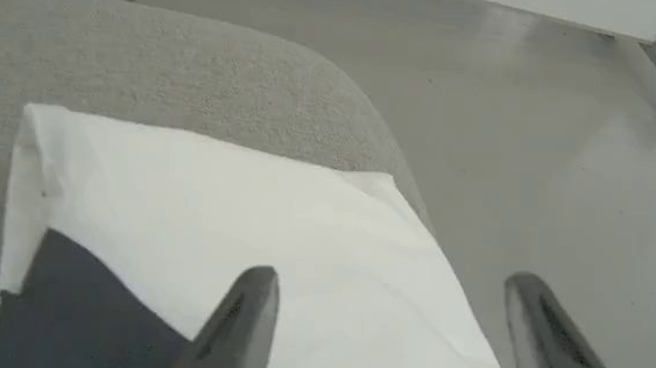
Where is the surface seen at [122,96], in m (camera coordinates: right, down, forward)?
(-0.087, -0.037, 0.257)

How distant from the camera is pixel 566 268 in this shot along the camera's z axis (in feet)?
2.452

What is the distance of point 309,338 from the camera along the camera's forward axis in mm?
183

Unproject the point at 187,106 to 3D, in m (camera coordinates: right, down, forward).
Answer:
(-0.063, -0.034, 0.267)

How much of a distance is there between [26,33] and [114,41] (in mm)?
37

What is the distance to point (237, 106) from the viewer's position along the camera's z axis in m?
0.280

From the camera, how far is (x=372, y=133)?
0.308 metres

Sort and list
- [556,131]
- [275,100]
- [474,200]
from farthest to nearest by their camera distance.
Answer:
[556,131]
[474,200]
[275,100]

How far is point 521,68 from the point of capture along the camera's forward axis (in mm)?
1064

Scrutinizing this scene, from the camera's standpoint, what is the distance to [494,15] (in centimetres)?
115.6

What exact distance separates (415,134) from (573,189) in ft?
0.888

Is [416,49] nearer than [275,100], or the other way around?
[275,100]

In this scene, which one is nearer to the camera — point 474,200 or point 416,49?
point 474,200

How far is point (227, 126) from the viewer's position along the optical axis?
0.881ft

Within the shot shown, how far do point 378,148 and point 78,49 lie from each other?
14.6 centimetres

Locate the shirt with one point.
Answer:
(279,224)

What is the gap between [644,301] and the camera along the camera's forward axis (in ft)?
2.511

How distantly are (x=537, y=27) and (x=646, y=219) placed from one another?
0.487m
